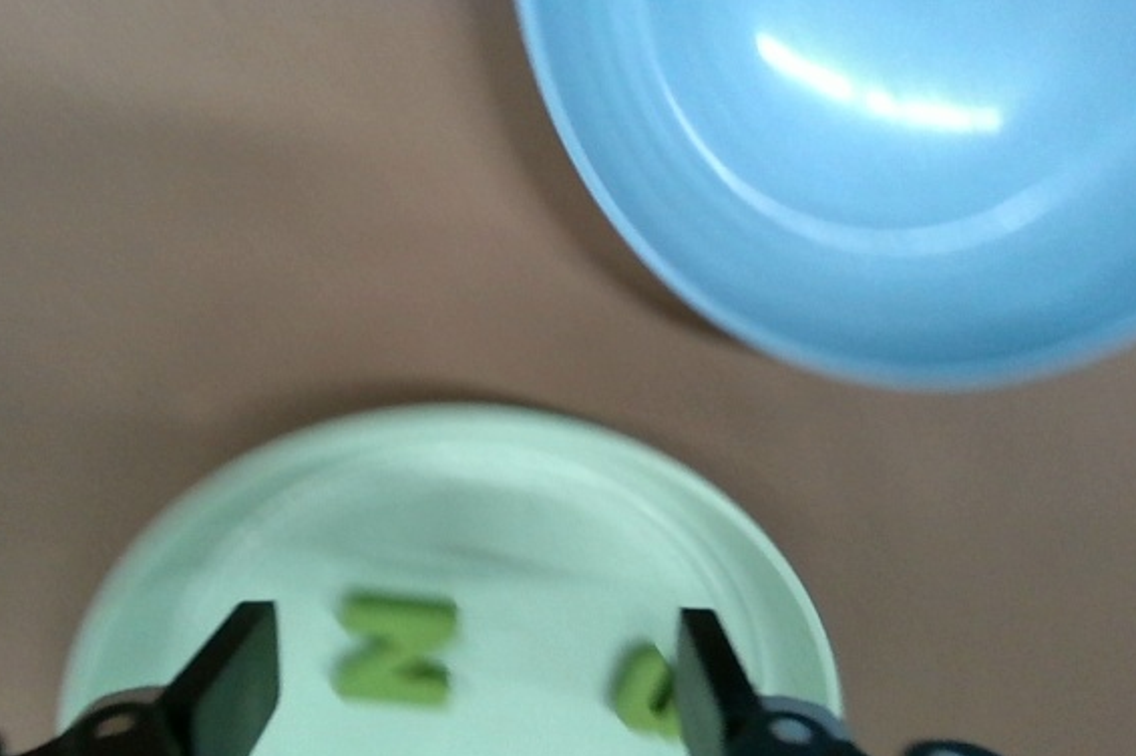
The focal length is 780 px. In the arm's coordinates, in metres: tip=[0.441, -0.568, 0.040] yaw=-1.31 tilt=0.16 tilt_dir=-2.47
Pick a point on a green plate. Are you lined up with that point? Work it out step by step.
Green plate: pixel (523, 549)
Where the gripper would land: (477, 563)
Offset right in the picture ≈ 0.011 m
Offset up in the picture ≈ 0.003 m
Picture right, in the arm's axes = (cos(yaw), sin(yaw)) = (cos(-1.31), sin(-1.31)) = (0.258, -0.966)
Picture up, in the arm's axes = (-sin(yaw), cos(yaw)) = (0.966, 0.258)
Move = offset right * picture right + offset up * picture up = 0.011 * (0.258, -0.966) + 0.003 * (0.966, 0.258) = (0.006, -0.010) m
New position = tip + move = (0.441, -0.568) + (0.006, -0.010) = (0.447, -0.578) m
Length of the move = sqrt(0.006^2 + (-0.010)^2) = 0.012 m
Lined up (within 0.02 m)? 0.012 < 0.02, so yes
